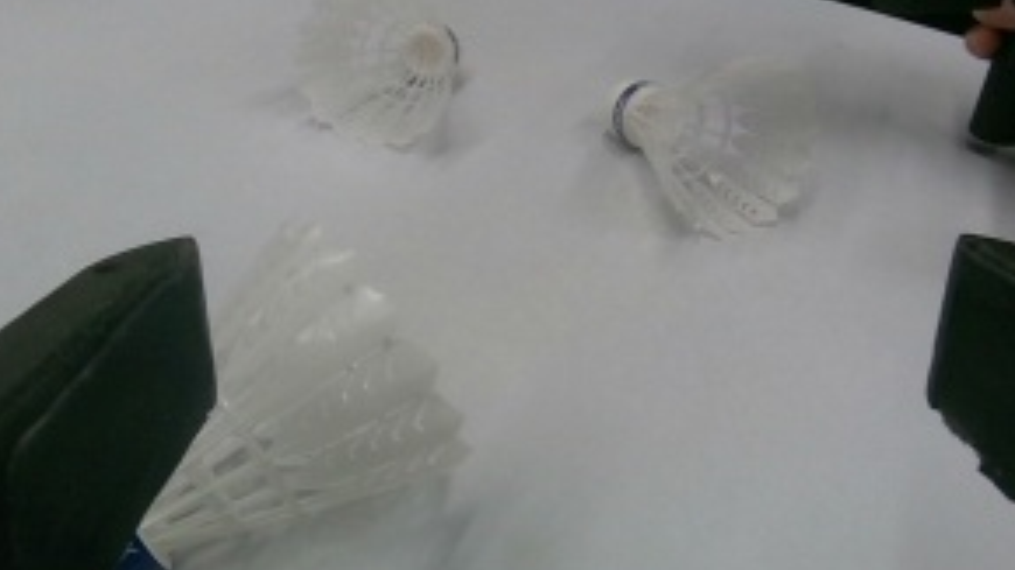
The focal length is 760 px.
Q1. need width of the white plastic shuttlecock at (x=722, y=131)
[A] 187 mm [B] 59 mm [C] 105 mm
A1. B

